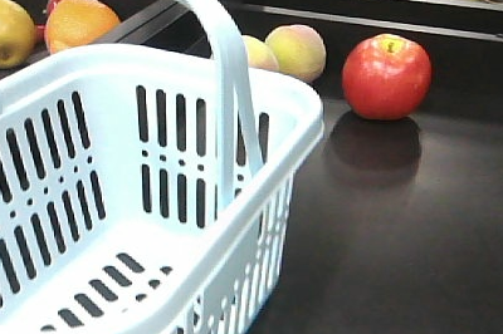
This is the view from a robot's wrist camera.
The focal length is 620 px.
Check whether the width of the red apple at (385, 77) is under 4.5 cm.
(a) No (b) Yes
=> (a)
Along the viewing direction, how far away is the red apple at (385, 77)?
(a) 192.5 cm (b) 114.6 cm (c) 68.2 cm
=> (c)
